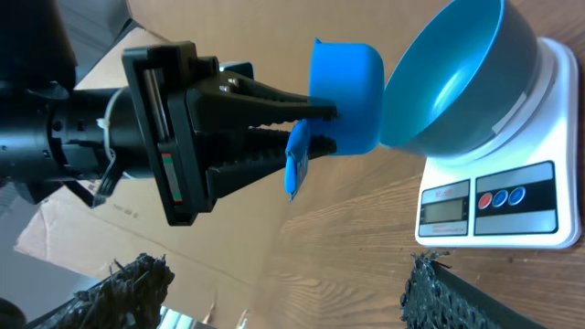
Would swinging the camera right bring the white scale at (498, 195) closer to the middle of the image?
yes
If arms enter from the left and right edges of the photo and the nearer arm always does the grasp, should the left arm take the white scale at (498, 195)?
no
